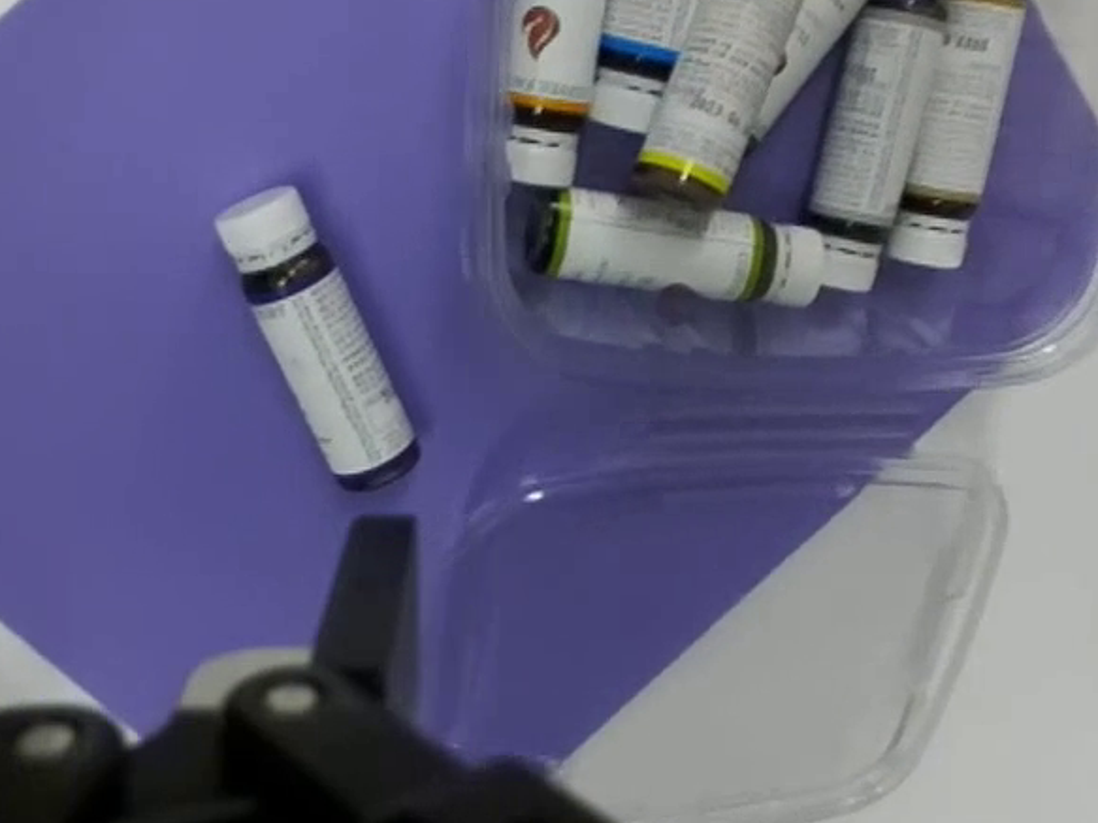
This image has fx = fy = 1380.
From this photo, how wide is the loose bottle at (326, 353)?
0.9 in
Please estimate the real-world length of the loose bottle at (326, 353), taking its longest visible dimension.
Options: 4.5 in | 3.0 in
3.0 in
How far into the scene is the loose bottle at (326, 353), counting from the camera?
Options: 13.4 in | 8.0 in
13.4 in
